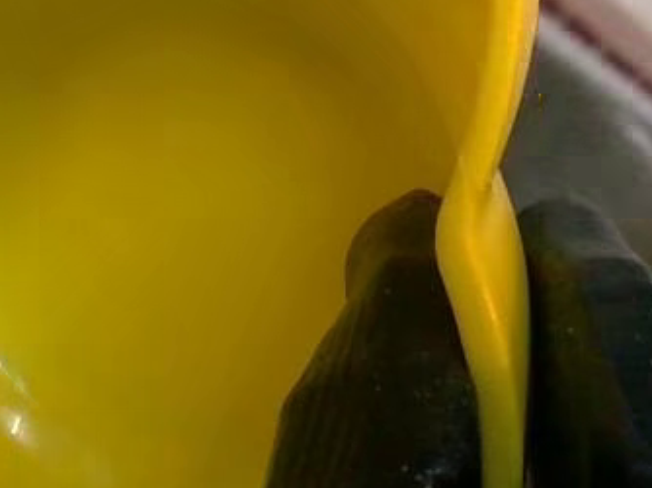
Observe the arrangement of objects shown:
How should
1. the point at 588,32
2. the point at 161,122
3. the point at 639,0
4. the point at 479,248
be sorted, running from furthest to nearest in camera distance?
1. the point at 639,0
2. the point at 588,32
3. the point at 161,122
4. the point at 479,248

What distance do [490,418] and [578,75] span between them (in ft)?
0.77

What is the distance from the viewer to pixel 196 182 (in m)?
0.12

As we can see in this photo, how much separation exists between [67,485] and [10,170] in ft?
0.16

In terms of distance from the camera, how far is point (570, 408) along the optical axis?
0.06 metres

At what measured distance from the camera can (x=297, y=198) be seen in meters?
0.11

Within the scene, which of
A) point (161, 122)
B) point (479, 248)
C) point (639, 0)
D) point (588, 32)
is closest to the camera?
point (479, 248)

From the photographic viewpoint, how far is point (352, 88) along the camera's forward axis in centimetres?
9.8

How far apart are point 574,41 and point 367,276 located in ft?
0.76

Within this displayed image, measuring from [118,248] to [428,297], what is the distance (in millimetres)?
70

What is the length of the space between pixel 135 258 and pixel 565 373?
77 mm

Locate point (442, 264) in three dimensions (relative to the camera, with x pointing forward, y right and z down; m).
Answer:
(0.062, 0.009, 0.002)

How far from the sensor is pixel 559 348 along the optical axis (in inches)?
2.55

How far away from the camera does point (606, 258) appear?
2.70 inches

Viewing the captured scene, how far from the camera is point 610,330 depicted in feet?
0.20

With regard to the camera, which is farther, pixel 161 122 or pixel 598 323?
pixel 161 122

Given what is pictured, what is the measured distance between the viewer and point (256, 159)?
112mm

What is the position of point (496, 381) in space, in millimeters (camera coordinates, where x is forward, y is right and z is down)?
(61, 13, 11)

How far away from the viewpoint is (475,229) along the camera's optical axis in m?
0.06

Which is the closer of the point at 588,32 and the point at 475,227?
the point at 475,227

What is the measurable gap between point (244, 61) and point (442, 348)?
5.8 centimetres

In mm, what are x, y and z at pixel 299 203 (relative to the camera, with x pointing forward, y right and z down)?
(111, -3, -6)
